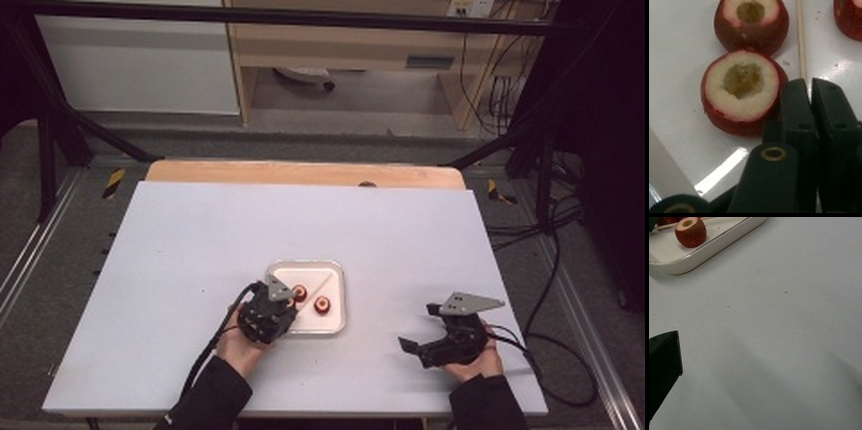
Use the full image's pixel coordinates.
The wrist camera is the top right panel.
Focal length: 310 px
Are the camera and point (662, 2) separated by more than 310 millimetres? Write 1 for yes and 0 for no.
0
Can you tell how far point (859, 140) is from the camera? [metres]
0.073 metres.
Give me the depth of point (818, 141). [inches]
3.2 inches.
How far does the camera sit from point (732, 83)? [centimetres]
10.7 centimetres.
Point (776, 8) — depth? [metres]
0.115 metres.
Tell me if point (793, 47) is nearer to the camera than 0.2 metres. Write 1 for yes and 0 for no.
1
